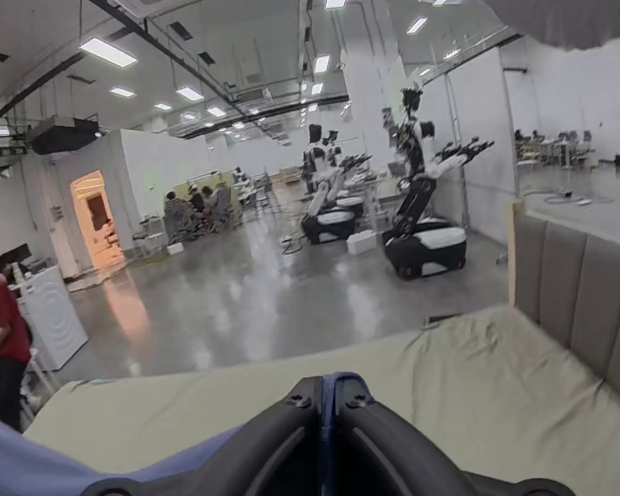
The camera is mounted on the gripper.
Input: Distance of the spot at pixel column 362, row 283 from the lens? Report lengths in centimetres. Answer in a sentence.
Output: Measured from the camera, the spot at pixel column 362, row 283 is 260.3 centimetres away.
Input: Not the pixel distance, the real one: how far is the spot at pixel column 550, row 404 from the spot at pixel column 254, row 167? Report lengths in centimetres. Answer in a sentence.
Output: Between the spot at pixel column 550, row 404 and the spot at pixel column 254, row 167, the distance is 749.0 centimetres.
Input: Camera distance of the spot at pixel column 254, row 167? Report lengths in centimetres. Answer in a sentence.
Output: Looking through the camera, the spot at pixel column 254, row 167 is about 731.9 centimetres away.
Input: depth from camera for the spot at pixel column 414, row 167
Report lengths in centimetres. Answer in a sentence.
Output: In camera coordinates, the spot at pixel column 414, row 167 has a depth of 236.7 centimetres.
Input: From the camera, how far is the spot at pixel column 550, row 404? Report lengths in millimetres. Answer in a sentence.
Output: The spot at pixel column 550, row 404 has a depth from the camera of 502 millimetres.
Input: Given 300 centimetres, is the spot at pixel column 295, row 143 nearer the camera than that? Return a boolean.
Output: False
